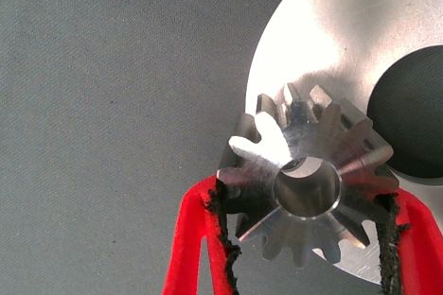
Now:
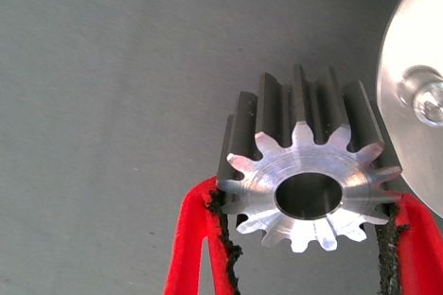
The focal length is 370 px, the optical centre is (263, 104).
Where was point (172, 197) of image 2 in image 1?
[57, 257]
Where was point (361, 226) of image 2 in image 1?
on the gripper
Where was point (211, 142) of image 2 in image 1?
[92, 195]
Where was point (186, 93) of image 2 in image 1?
[61, 145]
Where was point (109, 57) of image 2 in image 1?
out of view
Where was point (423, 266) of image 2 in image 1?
on the gripper
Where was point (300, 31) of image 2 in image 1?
[168, 75]
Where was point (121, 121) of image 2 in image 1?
out of view
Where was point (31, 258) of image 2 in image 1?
out of view
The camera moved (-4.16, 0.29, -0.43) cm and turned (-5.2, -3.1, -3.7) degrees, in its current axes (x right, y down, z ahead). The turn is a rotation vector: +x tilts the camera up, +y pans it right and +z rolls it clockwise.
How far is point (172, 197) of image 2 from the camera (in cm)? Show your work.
Match in image 1: (57, 257)
Lens distortion: small
With the camera's turn undone = (57, 257) rotated by (5.2, 3.1, 3.7) degrees = (80, 203)
Parallax in x = 80 - 172 = -92 px
Pixels from centre = 80 - 263 = -183 px
Depth = (focal length * move right - pixels from centre * move ahead) / parallax = (370 * (-4.16) - (-183) * (-0.43)) / (-92) = (-1539.2 - 78.69) / (-92) = -1617.89 / (-92) = 17.6 cm
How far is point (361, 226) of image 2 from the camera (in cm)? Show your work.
Match in image 1: it moves with the camera, so can't triangulate
Depth by eye ~ 9.0 cm
